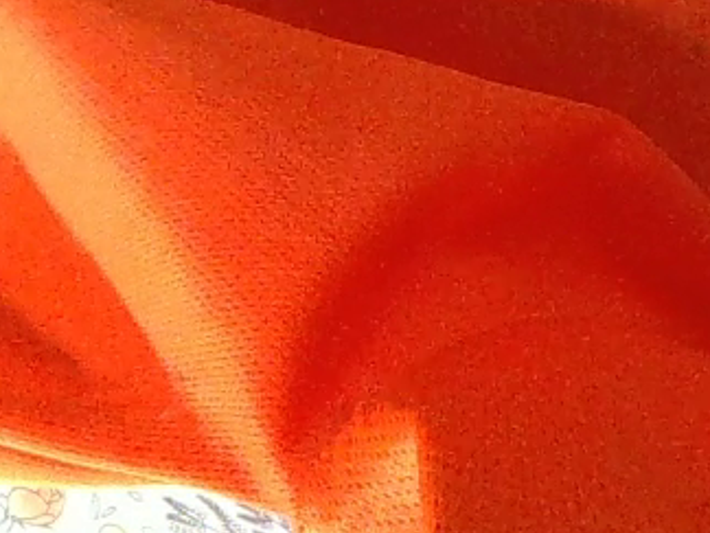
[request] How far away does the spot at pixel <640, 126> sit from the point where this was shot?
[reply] 19 cm.
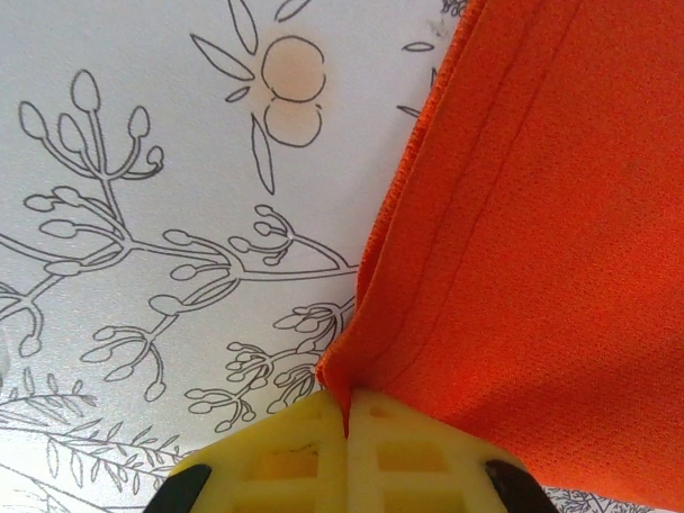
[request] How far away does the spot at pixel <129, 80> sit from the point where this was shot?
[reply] 7 cm.
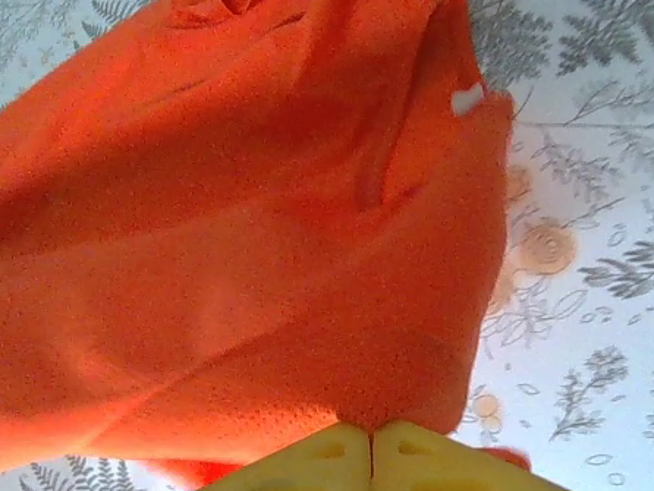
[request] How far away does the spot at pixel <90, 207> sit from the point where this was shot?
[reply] 43 cm.
